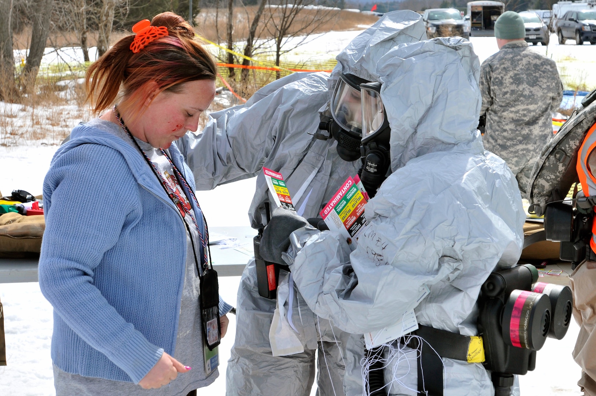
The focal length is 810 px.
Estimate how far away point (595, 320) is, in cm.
198.6
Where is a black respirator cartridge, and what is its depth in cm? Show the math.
Pixel: (526, 319)
Endpoints: (524, 348), (528, 291)
Size in pixels = sqrt((528 - 524)^2 + (348 - 291)^2) = 57 px
Real size: about 10.4 cm
Depth = focal length * real size / size in pixels = 810 * 10.4 / 57 = 147.8 cm
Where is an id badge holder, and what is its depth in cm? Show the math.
Pixel: (210, 308)
Endpoints: (208, 268), (211, 350)
Size in pixels = sqrt((211 - 208)^2 + (350 - 268)^2) = 82 px
Real size: about 16.1 cm
Depth = focal length * real size / size in pixels = 810 * 16.1 / 82 = 159.0 cm
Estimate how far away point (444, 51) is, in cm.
155.0
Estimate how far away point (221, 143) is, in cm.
193.2
